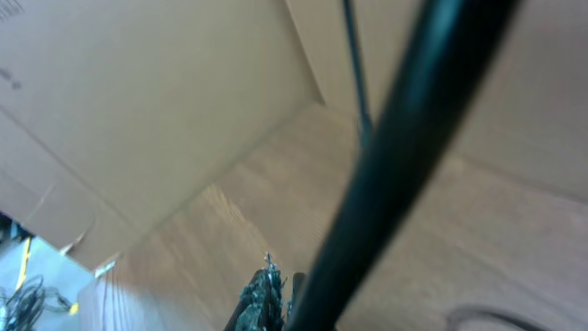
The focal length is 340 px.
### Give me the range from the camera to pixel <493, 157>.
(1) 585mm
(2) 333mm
(1)

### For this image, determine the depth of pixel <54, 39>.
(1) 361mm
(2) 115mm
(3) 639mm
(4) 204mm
(3)

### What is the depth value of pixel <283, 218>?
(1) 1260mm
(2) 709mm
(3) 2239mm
(2)

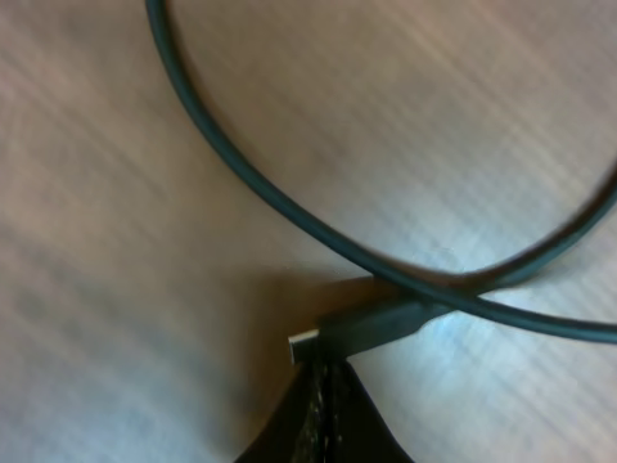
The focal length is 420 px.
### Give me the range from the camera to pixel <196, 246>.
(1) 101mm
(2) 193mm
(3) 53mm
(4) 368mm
(1)

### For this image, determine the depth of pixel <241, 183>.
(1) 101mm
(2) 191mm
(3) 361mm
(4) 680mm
(1)

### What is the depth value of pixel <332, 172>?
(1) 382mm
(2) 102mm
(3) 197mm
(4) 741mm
(2)

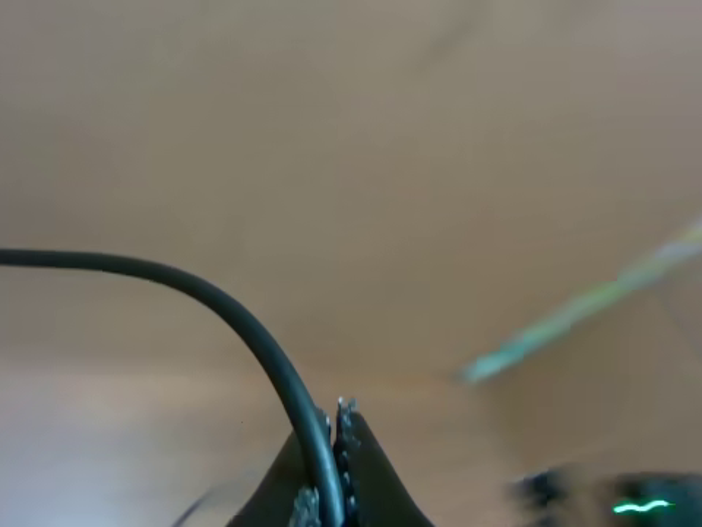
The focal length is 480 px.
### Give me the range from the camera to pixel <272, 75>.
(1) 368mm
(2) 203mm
(1)

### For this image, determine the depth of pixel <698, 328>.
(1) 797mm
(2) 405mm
(1)

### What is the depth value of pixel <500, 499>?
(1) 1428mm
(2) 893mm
(2)

